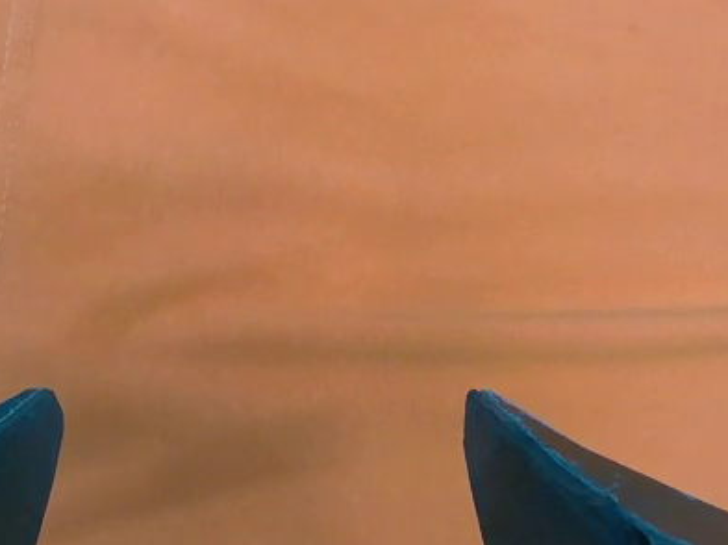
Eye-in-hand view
Question: the depth at the spot at pixel x=623, y=134?
Answer: Estimated at 28 cm.

Question: what is distance between the spot at pixel x=558, y=395 and the spot at pixel x=623, y=134
Answer: roughly 10 cm

Question: What's the depth of the spot at pixel x=582, y=458 in this frame?
Answer: 11 cm from the camera.

